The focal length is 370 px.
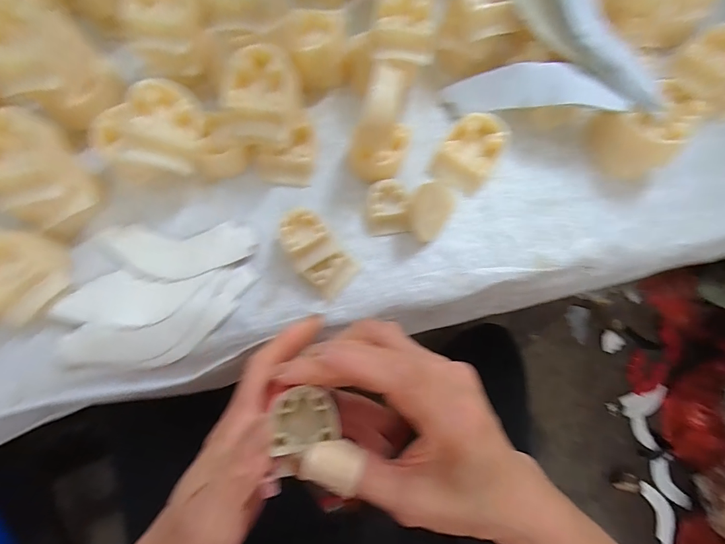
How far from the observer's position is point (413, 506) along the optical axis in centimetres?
15.8

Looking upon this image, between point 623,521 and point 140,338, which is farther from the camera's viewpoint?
point 623,521

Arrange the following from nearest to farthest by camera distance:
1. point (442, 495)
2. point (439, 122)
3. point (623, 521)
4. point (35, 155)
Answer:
point (442, 495) → point (35, 155) → point (439, 122) → point (623, 521)

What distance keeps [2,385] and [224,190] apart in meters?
0.205

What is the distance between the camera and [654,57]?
327 mm

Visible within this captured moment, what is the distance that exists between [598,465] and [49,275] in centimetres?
113.1

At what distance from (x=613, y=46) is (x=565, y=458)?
0.935 meters

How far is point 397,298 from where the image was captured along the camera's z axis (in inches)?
11.12

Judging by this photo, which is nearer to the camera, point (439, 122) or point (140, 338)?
point (140, 338)

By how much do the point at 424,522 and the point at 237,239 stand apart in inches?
8.68

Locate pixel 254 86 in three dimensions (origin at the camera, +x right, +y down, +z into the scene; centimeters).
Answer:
(-7.9, -13.6, 27.0)

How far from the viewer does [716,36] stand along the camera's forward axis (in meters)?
0.307

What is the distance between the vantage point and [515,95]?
11.65 inches

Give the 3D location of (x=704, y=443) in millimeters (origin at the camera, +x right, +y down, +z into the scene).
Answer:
(884, 442, 948)

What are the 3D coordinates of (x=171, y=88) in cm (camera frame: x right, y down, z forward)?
(-13.9, -13.3, 26.7)

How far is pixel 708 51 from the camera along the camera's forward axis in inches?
12.18

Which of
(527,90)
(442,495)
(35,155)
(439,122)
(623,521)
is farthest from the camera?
(623,521)

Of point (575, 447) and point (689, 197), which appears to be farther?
point (575, 447)

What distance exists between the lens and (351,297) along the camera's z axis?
0.279m

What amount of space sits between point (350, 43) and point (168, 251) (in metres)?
0.233

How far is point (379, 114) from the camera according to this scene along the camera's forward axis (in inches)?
10.05

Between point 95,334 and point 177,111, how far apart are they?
171 mm

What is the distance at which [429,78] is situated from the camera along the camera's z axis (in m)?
0.337
